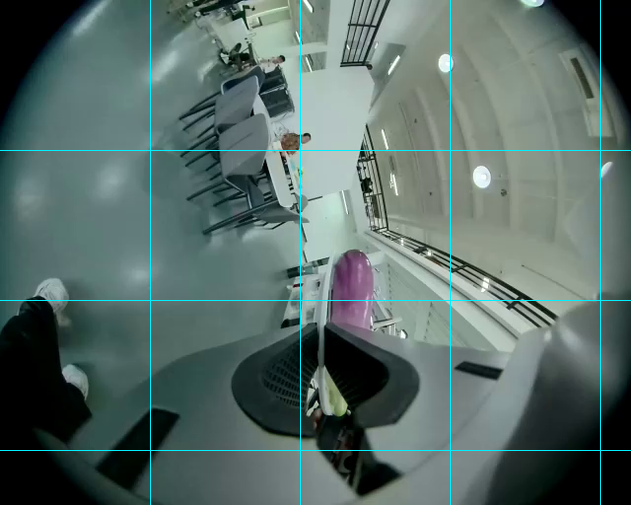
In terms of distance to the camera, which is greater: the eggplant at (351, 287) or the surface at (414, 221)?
the surface at (414, 221)

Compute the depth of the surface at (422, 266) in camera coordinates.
roughly 8.6 feet

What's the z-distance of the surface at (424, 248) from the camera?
roughly 13.1 feet

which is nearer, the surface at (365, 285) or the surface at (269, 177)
the surface at (365, 285)

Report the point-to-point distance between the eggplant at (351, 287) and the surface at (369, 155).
roughly 22.9 feet

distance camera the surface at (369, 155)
roughly 17.8 feet

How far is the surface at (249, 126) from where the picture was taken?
roughly 2.6 feet

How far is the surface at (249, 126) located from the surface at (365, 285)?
roughly 4.0 feet

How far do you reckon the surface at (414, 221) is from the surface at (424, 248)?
roughly 10.2 feet

